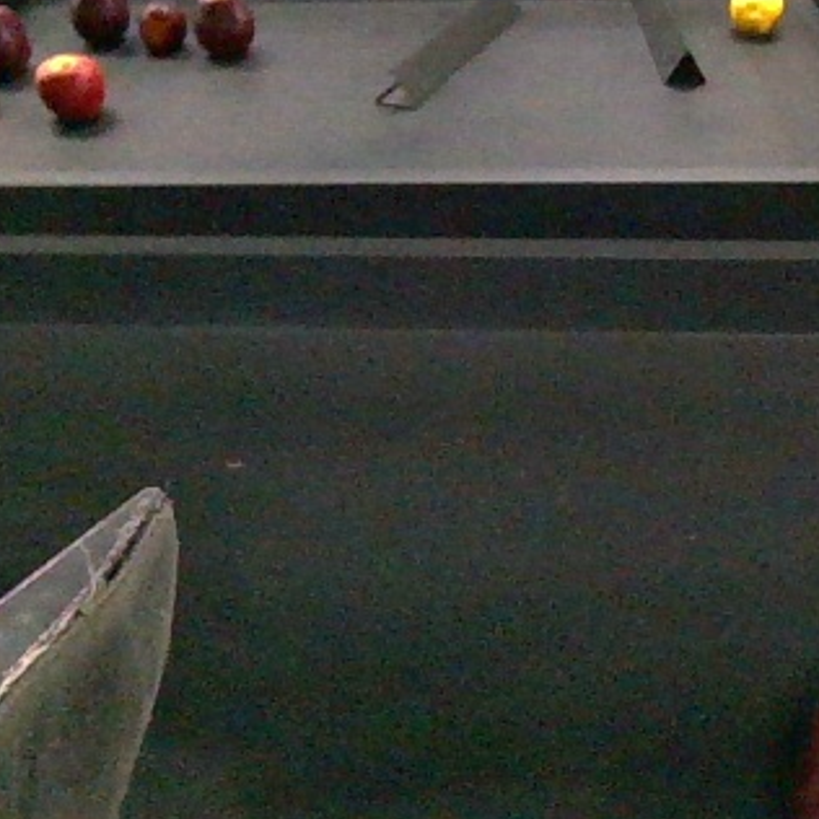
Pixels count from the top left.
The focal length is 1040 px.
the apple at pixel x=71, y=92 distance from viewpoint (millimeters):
1137
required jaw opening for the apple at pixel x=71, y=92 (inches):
2.8
